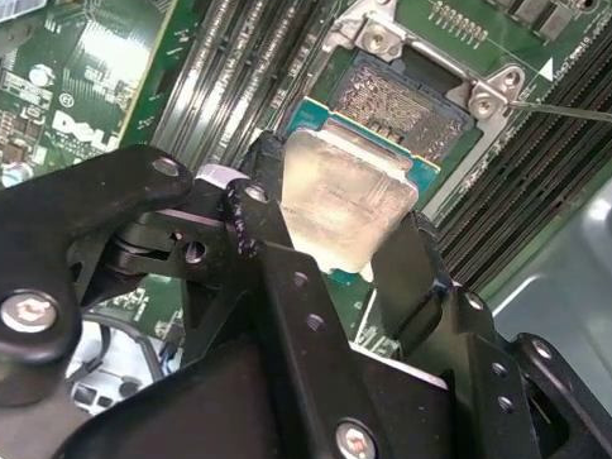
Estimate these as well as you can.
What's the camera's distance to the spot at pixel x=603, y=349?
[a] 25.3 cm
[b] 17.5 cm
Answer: b
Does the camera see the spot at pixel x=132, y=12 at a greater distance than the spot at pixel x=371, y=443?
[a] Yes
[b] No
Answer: a
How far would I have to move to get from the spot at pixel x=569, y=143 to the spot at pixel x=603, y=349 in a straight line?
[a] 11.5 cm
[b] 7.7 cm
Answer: b
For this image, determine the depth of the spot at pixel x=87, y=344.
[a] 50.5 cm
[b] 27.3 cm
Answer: b
